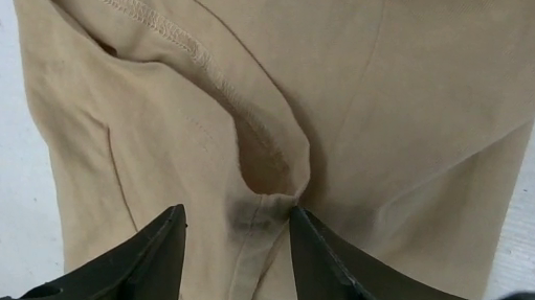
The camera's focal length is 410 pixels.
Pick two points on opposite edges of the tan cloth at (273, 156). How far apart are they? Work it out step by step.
Actual size ~ 21.0 cm
Edge pixels: (51, 156), (521, 156)
Apparent size = 521 - 51 = 470 px
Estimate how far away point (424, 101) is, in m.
0.150
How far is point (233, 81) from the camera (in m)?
0.179
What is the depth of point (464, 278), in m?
0.167
